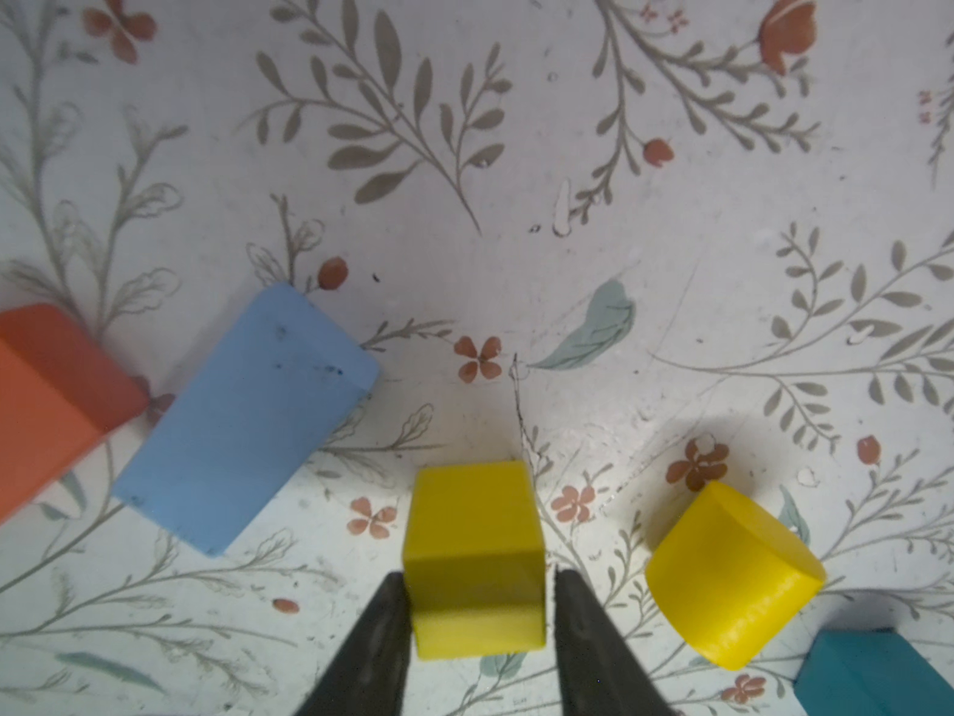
To find the blue cube @ (284, 378) in a copy of this photo rotated 180 degrees, should you look on the left or right?
[A] left
[B] right
Answer: B
Starting a slow downward pan at the top of the picture, which would a viewer see before the other: the blue cube @ (284, 378) or the yellow cube @ (474, 548)?
[A] the yellow cube
[B] the blue cube
Answer: B
Taking horizontal pixel position as a number rising toward the right, does the blue cube @ (284, 378) score lower than the yellow cylinder @ (734, 573)?
[A] no
[B] yes
Answer: B
For someone opposite the camera, to bring the yellow cube @ (474, 548) closer to the yellow cylinder @ (734, 573), should I say move it to your left or right?
[A] right
[B] left
Answer: B
